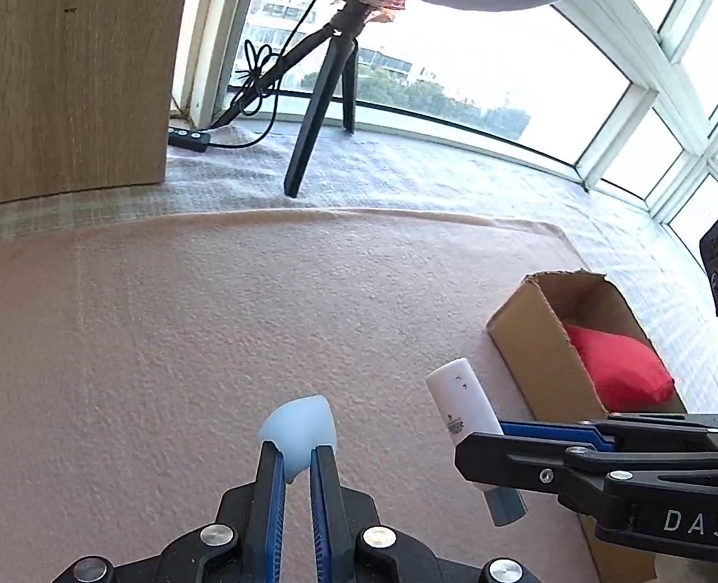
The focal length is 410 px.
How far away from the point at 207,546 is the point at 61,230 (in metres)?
0.258

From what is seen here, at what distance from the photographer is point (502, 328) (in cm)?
30.9

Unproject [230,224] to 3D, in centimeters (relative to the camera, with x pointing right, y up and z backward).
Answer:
(-9.1, 5.0, -28.9)

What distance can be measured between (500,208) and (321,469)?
48.9 centimetres

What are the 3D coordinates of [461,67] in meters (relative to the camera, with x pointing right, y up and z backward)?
(0.162, 0.336, -0.549)

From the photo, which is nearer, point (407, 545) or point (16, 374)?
point (407, 545)

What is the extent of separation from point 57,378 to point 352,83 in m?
0.386

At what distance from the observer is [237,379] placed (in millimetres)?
211

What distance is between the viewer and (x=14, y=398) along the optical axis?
0.149m

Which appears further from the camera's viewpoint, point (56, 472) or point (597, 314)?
point (597, 314)

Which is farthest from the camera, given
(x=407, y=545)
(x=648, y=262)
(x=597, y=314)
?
(x=648, y=262)

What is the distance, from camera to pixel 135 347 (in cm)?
19.8

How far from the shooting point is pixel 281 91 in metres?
0.434

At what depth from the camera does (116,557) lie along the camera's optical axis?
0.127 meters

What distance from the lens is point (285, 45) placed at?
324 millimetres

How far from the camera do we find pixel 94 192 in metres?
0.266

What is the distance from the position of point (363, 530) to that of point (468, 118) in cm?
68.0

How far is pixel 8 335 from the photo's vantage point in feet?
0.550

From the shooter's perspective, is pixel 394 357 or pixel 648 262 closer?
pixel 394 357

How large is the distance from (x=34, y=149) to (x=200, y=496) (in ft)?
0.858

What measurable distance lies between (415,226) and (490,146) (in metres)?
0.377

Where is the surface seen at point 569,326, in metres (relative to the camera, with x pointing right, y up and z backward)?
(0.188, -0.025, -0.336)

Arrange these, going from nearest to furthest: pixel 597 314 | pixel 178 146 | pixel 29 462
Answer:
pixel 29 462 → pixel 178 146 → pixel 597 314
